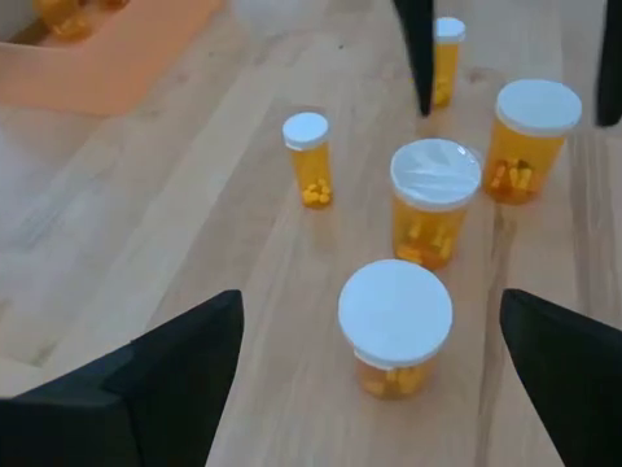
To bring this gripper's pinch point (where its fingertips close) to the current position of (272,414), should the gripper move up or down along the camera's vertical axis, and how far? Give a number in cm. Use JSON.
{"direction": "down", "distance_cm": 7.0}

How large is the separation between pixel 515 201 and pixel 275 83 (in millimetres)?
230

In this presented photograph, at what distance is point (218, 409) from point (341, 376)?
0.436 ft

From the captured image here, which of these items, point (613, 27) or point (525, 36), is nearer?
point (613, 27)

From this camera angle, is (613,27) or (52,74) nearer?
(613,27)

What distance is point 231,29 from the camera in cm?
44.8

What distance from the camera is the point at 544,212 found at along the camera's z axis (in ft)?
0.85

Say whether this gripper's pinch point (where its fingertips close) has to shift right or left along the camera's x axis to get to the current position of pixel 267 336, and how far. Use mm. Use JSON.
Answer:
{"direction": "left", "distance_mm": 41}

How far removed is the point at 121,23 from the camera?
0.35 m

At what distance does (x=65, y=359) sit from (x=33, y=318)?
1.61 inches

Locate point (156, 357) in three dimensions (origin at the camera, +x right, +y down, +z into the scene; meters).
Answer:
(-0.026, 0.021, 0.071)

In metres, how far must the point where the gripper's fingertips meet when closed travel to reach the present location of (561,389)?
0.04

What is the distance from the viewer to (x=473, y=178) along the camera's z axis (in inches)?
7.78

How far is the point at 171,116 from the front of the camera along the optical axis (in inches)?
14.51

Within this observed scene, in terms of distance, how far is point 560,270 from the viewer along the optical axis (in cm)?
23.4

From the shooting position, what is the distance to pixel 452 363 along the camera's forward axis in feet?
0.69

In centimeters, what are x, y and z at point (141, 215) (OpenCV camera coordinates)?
(-11.8, -1.2, 30.2)

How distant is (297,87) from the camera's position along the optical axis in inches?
14.62

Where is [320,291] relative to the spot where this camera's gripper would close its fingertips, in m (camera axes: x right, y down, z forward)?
(-0.011, 0.014, 0.139)

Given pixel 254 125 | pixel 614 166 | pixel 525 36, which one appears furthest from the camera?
pixel 525 36

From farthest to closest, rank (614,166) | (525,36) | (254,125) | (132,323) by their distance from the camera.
(525,36), (254,125), (614,166), (132,323)

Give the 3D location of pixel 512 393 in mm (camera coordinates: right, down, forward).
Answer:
(99, 79, 198)

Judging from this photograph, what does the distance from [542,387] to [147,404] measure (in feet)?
0.26

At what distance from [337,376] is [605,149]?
0.25 meters

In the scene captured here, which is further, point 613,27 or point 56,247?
point 56,247

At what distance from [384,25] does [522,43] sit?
133 millimetres

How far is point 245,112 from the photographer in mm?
359
